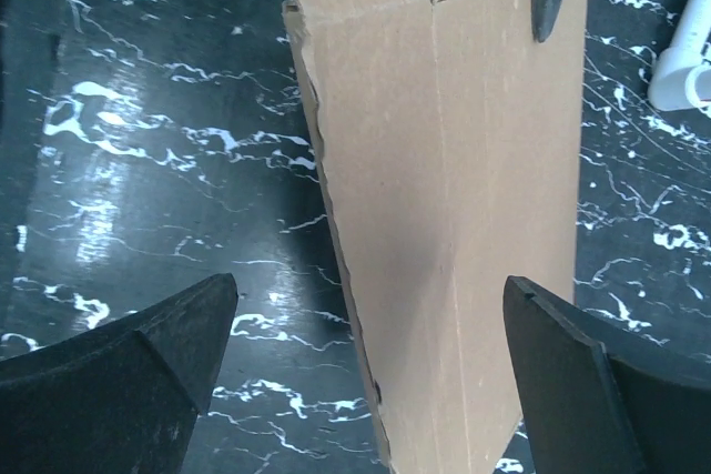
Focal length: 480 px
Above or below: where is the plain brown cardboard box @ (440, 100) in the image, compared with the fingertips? above
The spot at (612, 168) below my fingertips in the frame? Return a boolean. false
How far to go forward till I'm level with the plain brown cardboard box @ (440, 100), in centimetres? approx. 5.2 cm
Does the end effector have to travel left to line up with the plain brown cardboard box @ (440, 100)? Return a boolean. false
